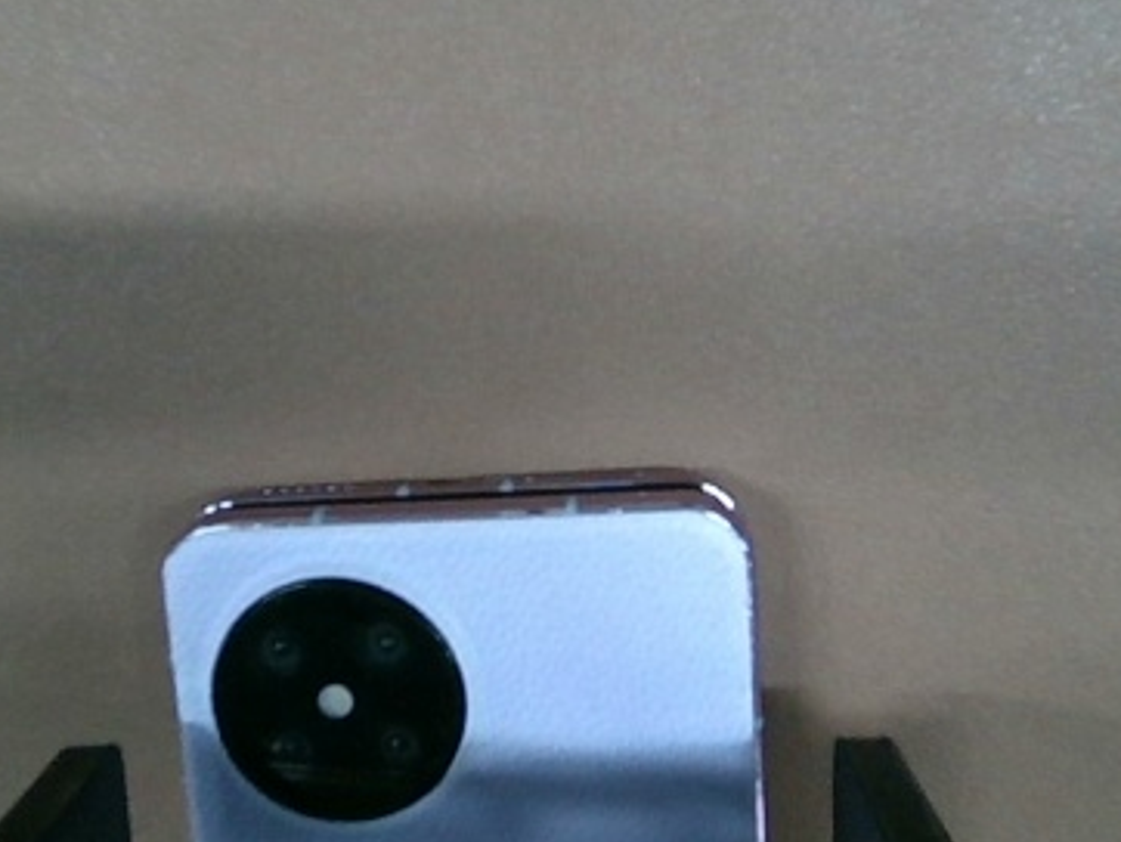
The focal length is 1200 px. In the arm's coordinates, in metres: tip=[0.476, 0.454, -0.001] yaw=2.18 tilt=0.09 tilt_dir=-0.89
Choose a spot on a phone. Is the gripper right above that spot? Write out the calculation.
Phone: pixel (469, 738)
Spot straight below the gripper: (482, 766)
Error right in the image ≈ 0.001 m
Error up in the image ≈ 0.012 m
Image right, in the arm's axes = (cos(yaw), sin(yaw)) = (cos(2.18), sin(2.18)) = (-0.572, 0.820)
Image up, in the arm's axes = (-sin(yaw), cos(yaw)) = (-0.820, -0.572)
Move = error right · image right + error up · image up = 0.001 · (-0.572, 0.820) + 0.012 · (-0.820, -0.572) = (-0.010, -0.006) m
Target = tip + move = (0.476, 0.454) + (-0.010, -0.006) = (0.466, 0.448) m
Length of the move = √((-0.010)² + (-0.006)²) = 0.012 m
Lined up (within 0.02 m)? 0.012 < 0.02, so yes
